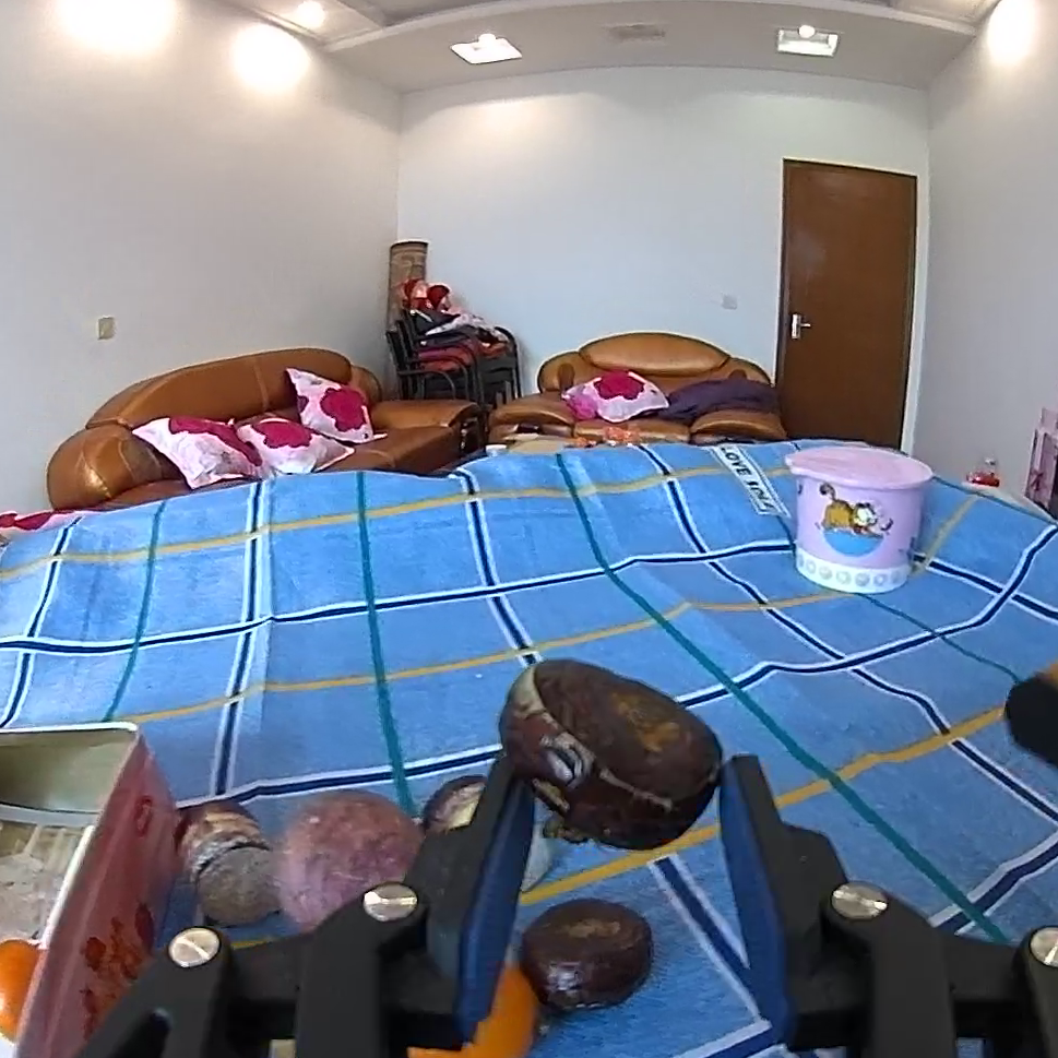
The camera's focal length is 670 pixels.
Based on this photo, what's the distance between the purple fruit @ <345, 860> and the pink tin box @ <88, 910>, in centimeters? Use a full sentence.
A string stretched from the purple fruit @ <345, 860> to the pink tin box @ <88, 910> would measure 8.2 centimeters.
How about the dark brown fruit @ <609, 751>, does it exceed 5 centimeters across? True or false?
false
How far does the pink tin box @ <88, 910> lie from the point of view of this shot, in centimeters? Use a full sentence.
The pink tin box @ <88, 910> is at a depth of 12.6 centimeters.
